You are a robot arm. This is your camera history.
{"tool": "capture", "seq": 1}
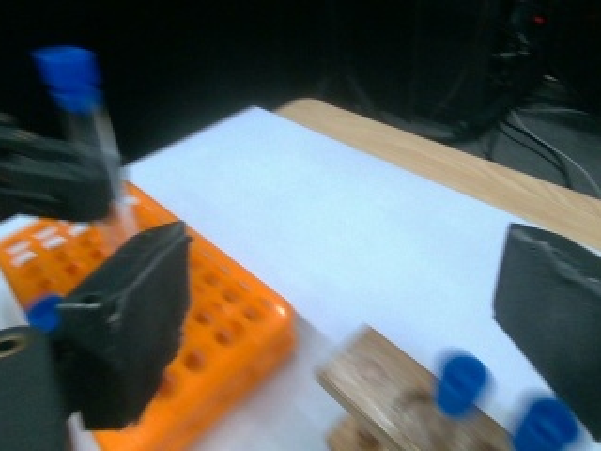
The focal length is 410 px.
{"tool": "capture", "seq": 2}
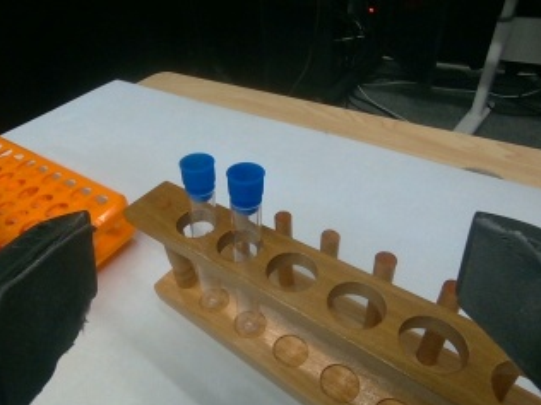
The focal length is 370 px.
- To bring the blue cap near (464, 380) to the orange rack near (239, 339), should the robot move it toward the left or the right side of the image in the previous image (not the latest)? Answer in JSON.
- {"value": "left"}
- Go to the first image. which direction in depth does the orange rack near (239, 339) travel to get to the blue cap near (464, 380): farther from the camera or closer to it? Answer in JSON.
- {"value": "closer"}
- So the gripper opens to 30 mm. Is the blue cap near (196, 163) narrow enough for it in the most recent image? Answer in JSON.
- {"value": true}
